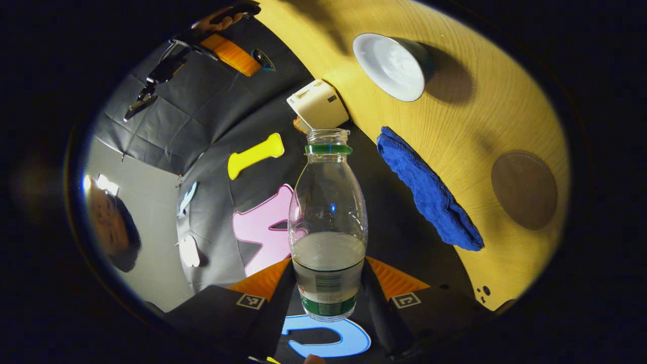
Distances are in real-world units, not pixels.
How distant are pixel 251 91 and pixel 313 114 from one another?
0.342 m

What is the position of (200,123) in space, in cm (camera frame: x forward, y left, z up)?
(54.3, 59.8, 33.0)

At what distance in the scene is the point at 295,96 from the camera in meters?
0.454

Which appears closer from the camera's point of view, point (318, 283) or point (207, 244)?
point (318, 283)

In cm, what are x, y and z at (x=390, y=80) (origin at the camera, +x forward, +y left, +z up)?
(9.7, -5.0, 9.4)

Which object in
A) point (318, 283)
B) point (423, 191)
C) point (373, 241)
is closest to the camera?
point (318, 283)

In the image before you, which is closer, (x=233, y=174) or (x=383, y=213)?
(x=383, y=213)

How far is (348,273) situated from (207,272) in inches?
31.62

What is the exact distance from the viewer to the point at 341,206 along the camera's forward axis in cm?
9.9

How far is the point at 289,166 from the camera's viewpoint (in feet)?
1.915

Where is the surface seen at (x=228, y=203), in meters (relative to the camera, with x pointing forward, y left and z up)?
(0.603, 0.418, -0.088)

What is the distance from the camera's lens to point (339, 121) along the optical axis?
57.3 cm

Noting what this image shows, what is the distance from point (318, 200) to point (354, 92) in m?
0.348

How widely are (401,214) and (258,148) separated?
64.7 centimetres

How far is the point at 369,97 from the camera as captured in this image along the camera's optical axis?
0.872 feet

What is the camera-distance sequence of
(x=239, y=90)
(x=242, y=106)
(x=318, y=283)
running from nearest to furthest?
(x=318, y=283) < (x=239, y=90) < (x=242, y=106)

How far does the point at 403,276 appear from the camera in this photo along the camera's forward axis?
90mm

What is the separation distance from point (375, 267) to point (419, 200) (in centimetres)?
26.7

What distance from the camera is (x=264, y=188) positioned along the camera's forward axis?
22.62 inches

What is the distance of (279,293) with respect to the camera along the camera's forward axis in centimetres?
8.1

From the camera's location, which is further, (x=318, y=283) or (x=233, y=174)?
(x=233, y=174)

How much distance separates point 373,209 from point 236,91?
726 mm

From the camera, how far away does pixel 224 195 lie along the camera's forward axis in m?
0.633
